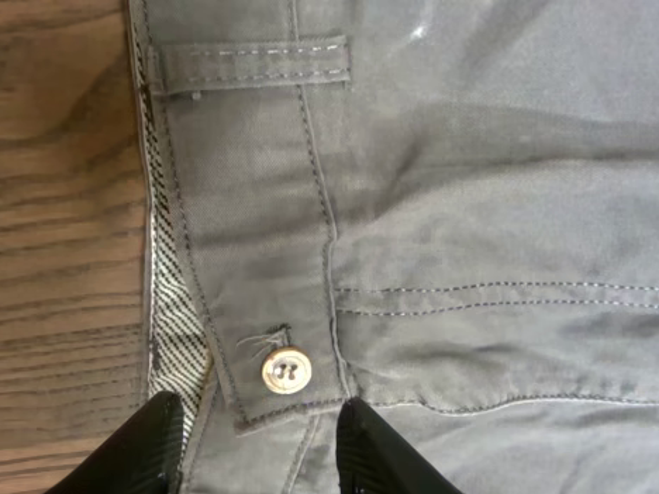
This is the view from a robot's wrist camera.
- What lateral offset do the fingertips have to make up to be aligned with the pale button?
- Right by 1 cm
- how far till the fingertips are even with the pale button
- Around 5 cm
